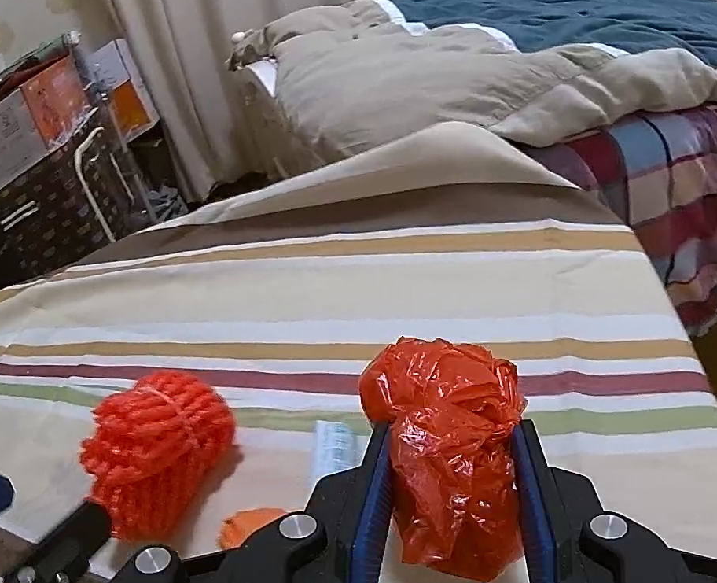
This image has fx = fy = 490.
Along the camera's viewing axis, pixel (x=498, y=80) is 38.6 centimeters out.
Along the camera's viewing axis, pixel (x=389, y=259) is 29.0 centimeters out.
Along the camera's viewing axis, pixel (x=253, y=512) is 16.7 centimeters out.
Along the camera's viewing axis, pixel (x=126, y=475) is 16.1 centimeters out.
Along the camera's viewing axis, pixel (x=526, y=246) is 26.9 centimeters out.
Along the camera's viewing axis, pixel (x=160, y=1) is 146.3 centimeters out.
